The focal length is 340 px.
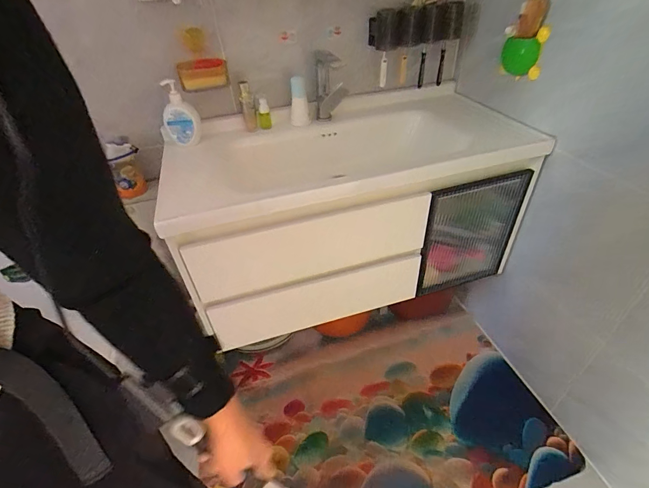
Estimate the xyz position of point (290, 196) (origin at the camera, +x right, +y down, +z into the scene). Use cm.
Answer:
(-7.7, -10.6, 77.1)

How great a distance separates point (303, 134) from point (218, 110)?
285mm

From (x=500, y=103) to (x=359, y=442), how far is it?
3.867ft

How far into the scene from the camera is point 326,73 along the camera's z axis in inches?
42.23

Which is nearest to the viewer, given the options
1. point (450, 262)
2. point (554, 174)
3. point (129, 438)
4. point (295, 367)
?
point (129, 438)

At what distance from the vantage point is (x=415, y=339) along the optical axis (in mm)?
1412

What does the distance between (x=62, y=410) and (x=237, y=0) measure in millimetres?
1059

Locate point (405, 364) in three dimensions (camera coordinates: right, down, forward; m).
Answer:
(0.316, 0.469, 1.337)

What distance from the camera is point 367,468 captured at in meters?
1.08

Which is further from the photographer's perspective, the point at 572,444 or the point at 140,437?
the point at 572,444

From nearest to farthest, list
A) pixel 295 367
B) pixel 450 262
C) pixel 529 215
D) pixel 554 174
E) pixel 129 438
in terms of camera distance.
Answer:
pixel 129 438, pixel 554 174, pixel 529 215, pixel 450 262, pixel 295 367

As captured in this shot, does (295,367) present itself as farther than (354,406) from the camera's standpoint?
Yes

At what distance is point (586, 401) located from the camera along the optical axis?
1.05 meters

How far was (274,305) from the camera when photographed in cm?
98.5

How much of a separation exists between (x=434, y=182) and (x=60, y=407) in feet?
2.73

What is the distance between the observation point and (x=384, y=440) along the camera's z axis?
1138mm

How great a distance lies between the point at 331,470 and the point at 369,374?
1.154 ft

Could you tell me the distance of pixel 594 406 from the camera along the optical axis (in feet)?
3.36

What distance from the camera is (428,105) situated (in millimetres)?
1139

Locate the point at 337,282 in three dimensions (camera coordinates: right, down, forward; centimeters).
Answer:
(3.7, 11.4, 101.2)

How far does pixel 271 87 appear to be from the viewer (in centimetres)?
138.2

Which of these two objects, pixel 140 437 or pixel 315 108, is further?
pixel 315 108

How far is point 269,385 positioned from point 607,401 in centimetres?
107.7
